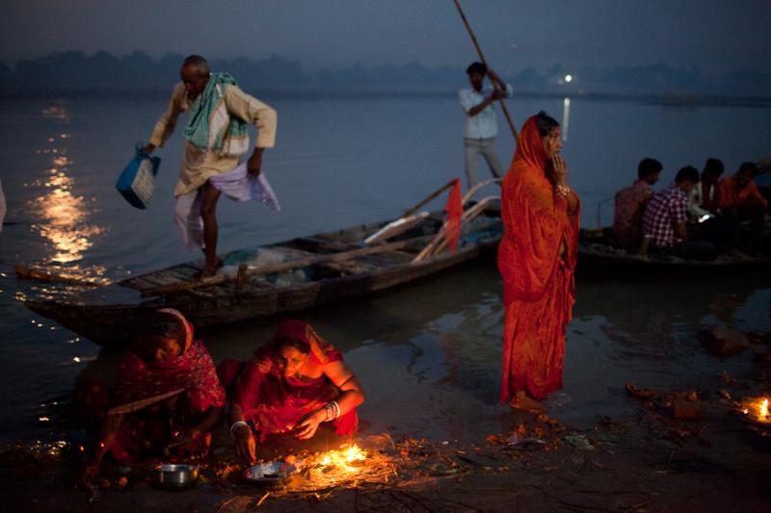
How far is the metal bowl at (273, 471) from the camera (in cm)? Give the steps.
Endpoints: (243, 474), (296, 469)
Physical size ~ 25.6 cm
Size in the image = sqrt((296 - 243)**2 + (474 - 469)**2) = 53 px
Focal length ~ 700 px
Distance from the camera = focal length * physical size / size in the image = 700 * 25.6 / 53 = 338.1 cm
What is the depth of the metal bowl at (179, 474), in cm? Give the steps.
Endpoints: (153, 476), (198, 476)
Physical size ~ 21.0 cm
Size in the image = 198 - 153 = 45 px
Distance from the camera = focal length * physical size / size in the image = 700 * 21.0 / 45 = 326.7 cm
